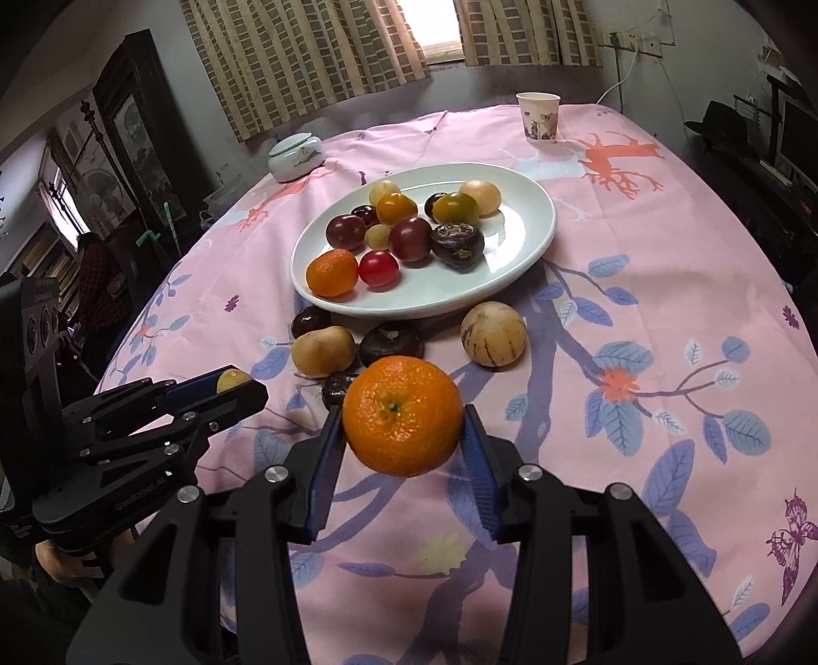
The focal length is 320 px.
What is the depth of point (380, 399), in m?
0.107
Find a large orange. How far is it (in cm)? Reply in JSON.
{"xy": [402, 407], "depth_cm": 10.4}
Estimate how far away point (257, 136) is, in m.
1.197
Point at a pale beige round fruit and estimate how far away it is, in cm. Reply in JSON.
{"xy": [492, 331], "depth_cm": 17.8}
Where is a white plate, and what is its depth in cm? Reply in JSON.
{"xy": [521, 231], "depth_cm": 26.2}
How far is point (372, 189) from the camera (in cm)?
34.0
